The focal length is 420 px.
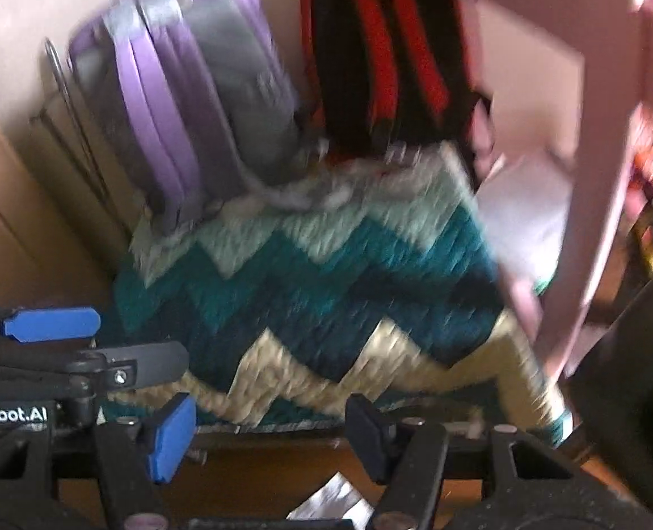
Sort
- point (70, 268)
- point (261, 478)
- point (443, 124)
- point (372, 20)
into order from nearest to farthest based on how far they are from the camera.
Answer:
point (372, 20) → point (443, 124) → point (261, 478) → point (70, 268)

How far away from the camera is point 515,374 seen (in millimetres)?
471

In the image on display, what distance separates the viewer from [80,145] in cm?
75.8

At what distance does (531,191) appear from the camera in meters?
0.73

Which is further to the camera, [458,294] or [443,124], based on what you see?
[443,124]

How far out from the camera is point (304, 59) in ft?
2.14

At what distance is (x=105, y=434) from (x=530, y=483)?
8.6 cm

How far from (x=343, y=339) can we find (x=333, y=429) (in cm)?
24.4

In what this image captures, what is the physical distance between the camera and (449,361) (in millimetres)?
484

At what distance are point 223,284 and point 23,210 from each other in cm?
60.8

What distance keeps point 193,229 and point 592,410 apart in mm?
652

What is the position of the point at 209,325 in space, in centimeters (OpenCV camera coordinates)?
(-15.7, 8.0, 55.0)

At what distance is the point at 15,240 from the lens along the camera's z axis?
2.740ft

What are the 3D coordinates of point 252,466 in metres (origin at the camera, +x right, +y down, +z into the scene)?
(-0.144, 0.407, 0.779)

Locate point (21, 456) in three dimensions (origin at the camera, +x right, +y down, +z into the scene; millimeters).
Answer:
(-62, 39, 64)

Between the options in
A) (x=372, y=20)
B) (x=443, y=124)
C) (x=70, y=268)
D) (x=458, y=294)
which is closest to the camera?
(x=458, y=294)

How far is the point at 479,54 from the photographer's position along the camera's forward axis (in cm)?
61.6

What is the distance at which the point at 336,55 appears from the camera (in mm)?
624

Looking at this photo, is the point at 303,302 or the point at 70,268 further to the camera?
the point at 70,268

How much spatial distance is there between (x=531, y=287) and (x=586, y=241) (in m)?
0.27

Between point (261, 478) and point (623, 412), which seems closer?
point (623, 412)

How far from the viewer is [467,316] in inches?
18.67

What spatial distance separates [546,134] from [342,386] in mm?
683
